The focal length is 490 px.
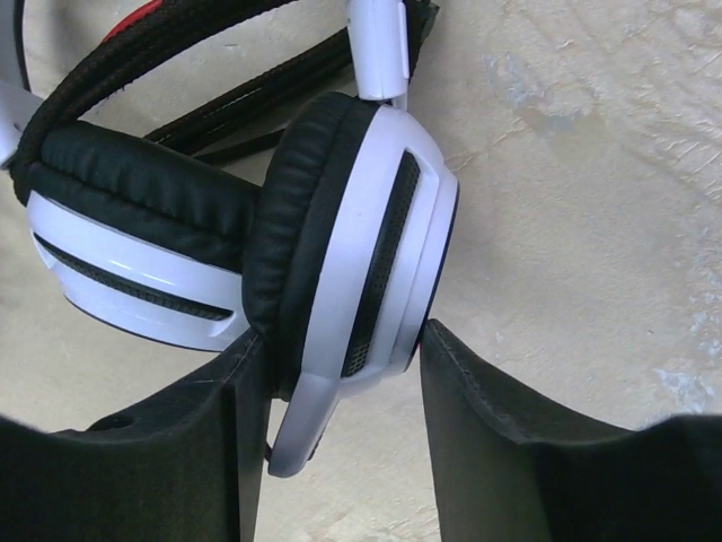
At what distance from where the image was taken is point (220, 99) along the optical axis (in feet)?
0.668

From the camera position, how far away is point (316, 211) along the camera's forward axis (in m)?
0.123

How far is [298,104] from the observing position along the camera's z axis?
20.5cm

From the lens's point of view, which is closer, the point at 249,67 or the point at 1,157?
the point at 1,157

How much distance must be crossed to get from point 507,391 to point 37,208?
0.437 feet

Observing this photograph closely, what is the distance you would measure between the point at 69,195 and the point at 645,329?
0.739 ft

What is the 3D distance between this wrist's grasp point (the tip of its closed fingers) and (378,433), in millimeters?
114

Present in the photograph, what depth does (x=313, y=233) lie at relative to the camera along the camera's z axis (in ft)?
0.402

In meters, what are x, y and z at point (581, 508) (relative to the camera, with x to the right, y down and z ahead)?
(0.023, 0.025, 0.051)

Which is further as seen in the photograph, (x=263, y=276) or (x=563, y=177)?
(x=563, y=177)

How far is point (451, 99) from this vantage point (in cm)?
19.7

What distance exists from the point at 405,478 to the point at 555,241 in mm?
139

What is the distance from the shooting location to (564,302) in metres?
0.215

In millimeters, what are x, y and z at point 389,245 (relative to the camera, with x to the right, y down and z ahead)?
(7, -6, 127)

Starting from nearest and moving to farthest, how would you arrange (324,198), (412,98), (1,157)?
(324,198) < (1,157) < (412,98)

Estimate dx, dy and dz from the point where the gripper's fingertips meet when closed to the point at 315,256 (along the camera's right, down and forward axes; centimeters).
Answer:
(-0.7, -2.1, -2.7)

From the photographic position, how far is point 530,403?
8.5 cm

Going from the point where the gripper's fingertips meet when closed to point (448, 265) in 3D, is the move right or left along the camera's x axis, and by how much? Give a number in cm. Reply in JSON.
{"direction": "right", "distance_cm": 4.2}

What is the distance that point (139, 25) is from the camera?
134 mm

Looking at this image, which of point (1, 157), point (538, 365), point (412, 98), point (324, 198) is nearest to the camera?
point (324, 198)

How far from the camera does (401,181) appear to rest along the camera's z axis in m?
0.129

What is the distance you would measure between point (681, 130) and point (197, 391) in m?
0.201

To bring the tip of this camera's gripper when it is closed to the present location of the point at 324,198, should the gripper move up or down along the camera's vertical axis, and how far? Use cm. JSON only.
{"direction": "up", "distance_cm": 3.6}

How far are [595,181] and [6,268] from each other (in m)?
0.278

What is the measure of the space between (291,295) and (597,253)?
145 millimetres

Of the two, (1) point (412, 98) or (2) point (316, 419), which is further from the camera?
(1) point (412, 98)

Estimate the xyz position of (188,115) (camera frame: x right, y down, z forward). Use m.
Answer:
(-0.072, -0.065, 0.205)
